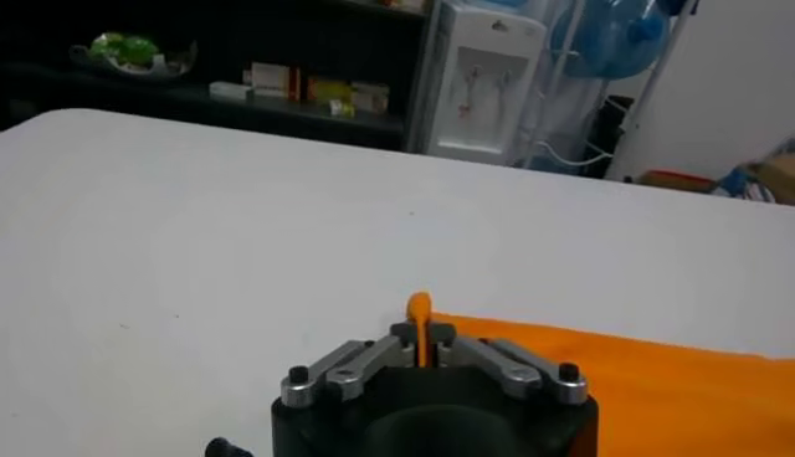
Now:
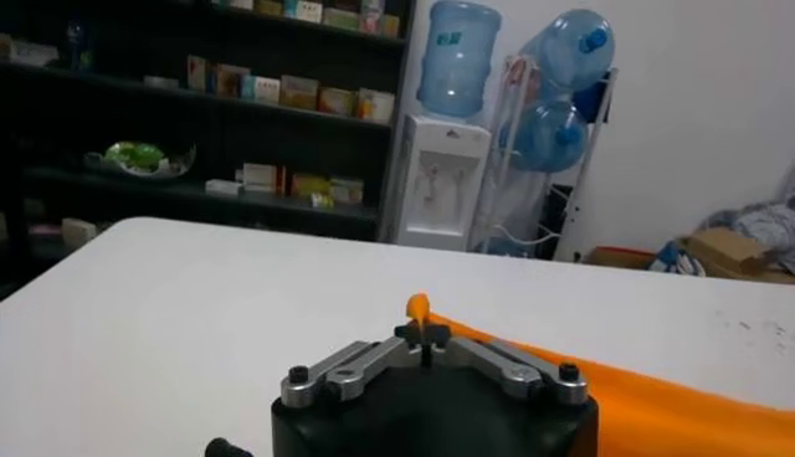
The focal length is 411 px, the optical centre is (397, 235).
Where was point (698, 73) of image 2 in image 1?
out of view
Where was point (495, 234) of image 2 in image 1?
[538, 152]
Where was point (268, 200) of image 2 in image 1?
[281, 107]
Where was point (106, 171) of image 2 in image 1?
[96, 69]
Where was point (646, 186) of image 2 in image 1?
[721, 101]
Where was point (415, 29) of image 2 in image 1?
out of view
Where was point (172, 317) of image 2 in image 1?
[85, 268]
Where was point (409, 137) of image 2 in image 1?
[445, 30]
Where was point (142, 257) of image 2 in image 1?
[65, 166]
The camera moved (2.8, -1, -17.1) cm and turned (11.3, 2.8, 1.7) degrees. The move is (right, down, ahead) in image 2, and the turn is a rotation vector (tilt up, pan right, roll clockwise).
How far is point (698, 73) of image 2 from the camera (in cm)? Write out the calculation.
In image 1: out of view, so can't triangulate
Estimated depth ≈ 188.7 cm
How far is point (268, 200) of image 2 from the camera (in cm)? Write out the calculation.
In image 1: (281, 107)
Lens distortion: small
With the camera's turn undone = (281, 107) rotated by (-11.3, -2.8, -1.7) degrees = (262, 194)
Parallax in x = 262 − 268 = -6 px, too small to triangulate
Estimated depth ≈ 168.0 cm
